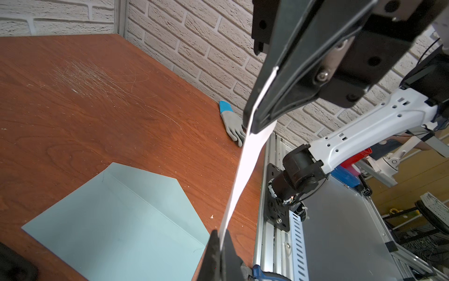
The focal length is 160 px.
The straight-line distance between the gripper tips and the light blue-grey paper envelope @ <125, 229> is 8.6in.
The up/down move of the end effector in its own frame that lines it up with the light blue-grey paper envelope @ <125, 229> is 5.0in down.
